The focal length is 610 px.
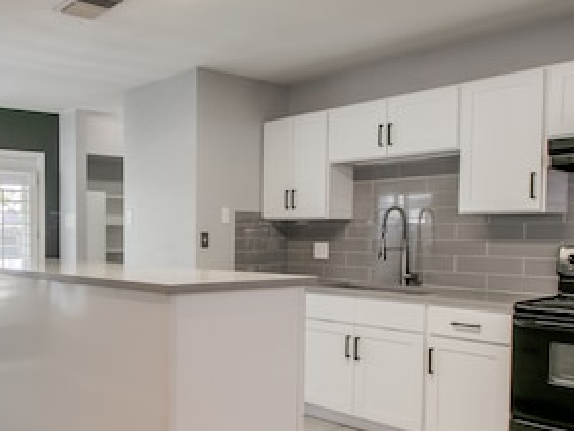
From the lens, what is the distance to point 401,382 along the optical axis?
12.3ft

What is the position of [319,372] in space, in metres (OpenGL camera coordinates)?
(0.19, -1.04, -4.09)

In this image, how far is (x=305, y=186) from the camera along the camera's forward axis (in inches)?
182

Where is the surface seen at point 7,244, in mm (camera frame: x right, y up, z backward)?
(-2604, -256, -5317)

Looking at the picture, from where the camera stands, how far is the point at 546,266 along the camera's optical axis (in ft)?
12.8

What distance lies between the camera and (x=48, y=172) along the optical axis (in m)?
5.72

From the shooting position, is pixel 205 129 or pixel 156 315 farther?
pixel 205 129

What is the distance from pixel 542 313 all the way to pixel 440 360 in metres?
0.59

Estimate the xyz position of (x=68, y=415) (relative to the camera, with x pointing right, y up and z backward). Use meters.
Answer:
(-0.86, -0.79, -2.24)

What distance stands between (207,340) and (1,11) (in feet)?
7.45

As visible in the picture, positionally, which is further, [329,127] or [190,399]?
[329,127]

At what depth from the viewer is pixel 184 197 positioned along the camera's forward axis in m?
4.49

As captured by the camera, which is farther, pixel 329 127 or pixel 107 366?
pixel 329 127

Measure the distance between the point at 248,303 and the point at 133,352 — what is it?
425 mm

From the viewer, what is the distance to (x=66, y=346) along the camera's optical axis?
2.27 meters

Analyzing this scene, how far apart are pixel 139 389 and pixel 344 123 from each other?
2904mm

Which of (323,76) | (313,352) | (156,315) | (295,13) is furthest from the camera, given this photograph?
(323,76)

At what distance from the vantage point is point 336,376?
4.02 m

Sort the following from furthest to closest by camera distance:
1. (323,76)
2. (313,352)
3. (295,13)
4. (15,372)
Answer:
(323,76), (313,352), (295,13), (15,372)

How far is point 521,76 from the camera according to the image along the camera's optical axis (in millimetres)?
3734

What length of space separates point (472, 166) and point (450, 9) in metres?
0.87

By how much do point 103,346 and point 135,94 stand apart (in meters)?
3.23

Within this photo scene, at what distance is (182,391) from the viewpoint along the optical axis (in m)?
1.87
